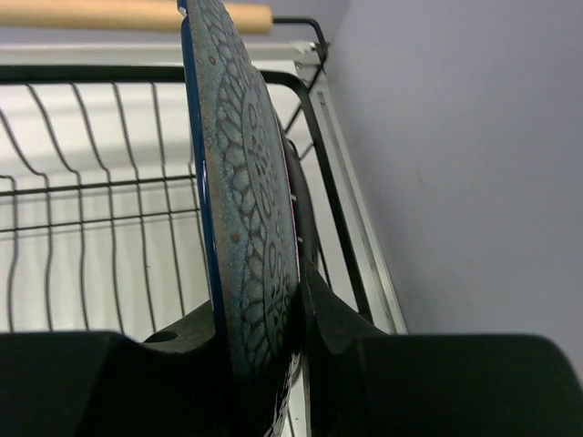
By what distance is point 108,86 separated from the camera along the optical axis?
0.413 m

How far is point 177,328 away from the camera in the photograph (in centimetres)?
8.0

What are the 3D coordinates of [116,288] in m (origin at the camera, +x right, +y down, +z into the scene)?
(-0.168, 0.064, 0.340)

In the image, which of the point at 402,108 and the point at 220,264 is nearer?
the point at 220,264

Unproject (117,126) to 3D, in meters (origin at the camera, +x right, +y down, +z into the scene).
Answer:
(-0.195, -0.106, 0.399)

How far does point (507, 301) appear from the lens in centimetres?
30.3

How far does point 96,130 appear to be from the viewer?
39.1cm

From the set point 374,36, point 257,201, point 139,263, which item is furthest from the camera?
point 374,36

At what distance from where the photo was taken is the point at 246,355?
0.077 m

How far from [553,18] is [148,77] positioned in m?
0.281

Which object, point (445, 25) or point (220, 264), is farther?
point (445, 25)

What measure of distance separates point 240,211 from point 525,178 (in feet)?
0.871

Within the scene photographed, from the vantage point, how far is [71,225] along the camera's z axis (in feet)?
1.148

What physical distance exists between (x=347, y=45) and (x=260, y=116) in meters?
0.408

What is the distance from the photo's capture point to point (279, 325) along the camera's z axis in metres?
0.095

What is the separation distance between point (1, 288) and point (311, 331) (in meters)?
0.357

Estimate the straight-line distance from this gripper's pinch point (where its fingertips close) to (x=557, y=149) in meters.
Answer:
0.220

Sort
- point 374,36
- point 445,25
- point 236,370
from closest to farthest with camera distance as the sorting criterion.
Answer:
point 236,370, point 445,25, point 374,36

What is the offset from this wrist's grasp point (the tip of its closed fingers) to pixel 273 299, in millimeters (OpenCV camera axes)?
(0, 1, -56)

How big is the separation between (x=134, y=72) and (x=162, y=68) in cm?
2.1

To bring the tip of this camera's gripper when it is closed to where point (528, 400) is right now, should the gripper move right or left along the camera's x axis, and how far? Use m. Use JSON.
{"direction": "right", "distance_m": 0.025}

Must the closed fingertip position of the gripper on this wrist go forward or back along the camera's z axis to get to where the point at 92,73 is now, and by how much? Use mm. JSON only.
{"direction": "forward", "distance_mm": 107}

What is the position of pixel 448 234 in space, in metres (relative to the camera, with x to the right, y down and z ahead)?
(0.154, 0.013, 0.355)

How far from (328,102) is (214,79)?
44.3cm

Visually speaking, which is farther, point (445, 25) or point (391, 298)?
point (391, 298)

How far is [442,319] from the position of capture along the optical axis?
0.379 m

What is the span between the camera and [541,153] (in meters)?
0.255
